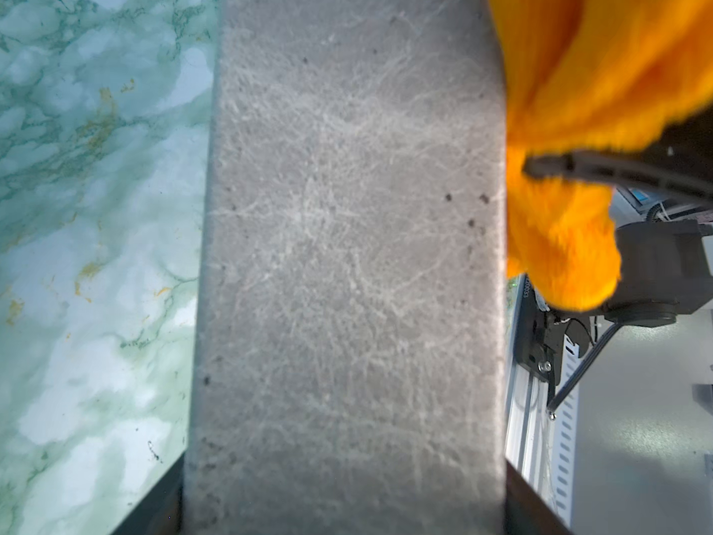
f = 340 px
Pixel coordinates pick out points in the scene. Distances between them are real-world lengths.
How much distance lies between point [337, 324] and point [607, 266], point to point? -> 10.3 cm
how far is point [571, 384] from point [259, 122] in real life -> 49.8 cm
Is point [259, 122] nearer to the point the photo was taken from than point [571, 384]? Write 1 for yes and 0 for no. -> 1
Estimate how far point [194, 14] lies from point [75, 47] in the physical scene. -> 9.8 cm
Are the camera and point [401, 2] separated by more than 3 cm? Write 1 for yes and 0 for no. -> 1
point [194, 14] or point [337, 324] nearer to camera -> point [337, 324]
